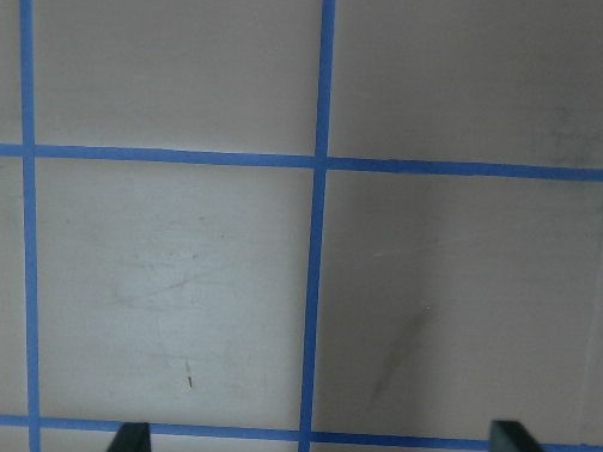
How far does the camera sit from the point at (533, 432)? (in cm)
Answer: around 49.1 cm
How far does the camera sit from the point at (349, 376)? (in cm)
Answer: around 48.3 cm
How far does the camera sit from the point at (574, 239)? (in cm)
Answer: around 46.6 cm
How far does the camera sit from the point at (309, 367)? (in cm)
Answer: around 48.1 cm
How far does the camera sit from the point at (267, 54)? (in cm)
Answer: around 44.3 cm
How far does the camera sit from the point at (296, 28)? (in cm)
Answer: around 44.0 cm
